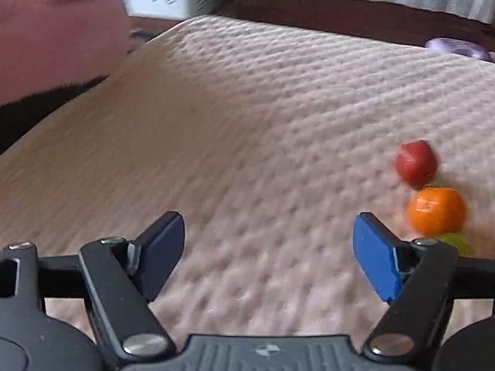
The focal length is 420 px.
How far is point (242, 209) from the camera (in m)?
0.28
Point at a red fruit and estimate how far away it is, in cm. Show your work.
Position in the image: (417, 159)
Endpoints: (398, 176), (434, 150)
Apparent size = √((434 - 398)² + (176 - 150)²) = 44 px
Actual size ≈ 3.3 cm
Depth = focal length × actual size / apparent size = 420 × 3.3 / 44 = 31.5 cm
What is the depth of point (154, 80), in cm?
42.7
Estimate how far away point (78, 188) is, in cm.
28.2
